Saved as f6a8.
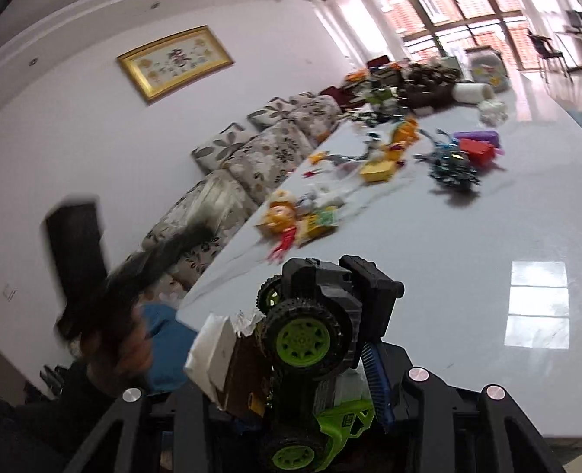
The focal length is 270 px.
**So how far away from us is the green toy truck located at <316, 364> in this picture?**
The distance between the camera and the green toy truck located at <316, 364> comes out to 8.4 centimeters.

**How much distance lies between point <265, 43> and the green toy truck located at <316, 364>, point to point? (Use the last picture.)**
Measured point to point, point <265, 43> and the green toy truck located at <316, 364> are 315.9 centimeters apart.

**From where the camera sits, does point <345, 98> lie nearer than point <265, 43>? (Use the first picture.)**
no

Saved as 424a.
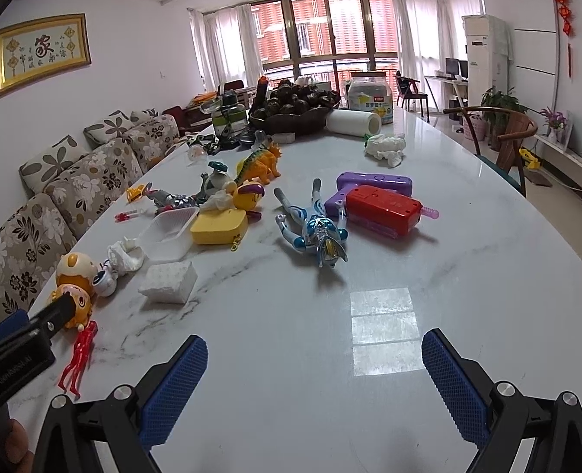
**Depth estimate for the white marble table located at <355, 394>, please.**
The white marble table located at <355, 394> appears at a camera distance of 13.2 centimeters.

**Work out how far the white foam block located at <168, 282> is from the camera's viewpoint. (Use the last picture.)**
The white foam block located at <168, 282> lies at roughly 22.0 centimeters from the camera.

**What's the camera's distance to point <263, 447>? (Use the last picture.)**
The image puts point <263, 447> at a depth of 11.4 centimeters.

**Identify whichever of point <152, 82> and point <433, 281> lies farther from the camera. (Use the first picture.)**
Of the pair point <152, 82> and point <433, 281>, the one farther out is point <152, 82>.

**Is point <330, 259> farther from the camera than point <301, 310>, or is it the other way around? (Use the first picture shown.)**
Comparing point <301, 310> and point <330, 259>, the more distant object is point <330, 259>.

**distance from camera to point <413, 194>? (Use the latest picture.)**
Looking through the camera, point <413, 194> is about 30.2 centimeters away.

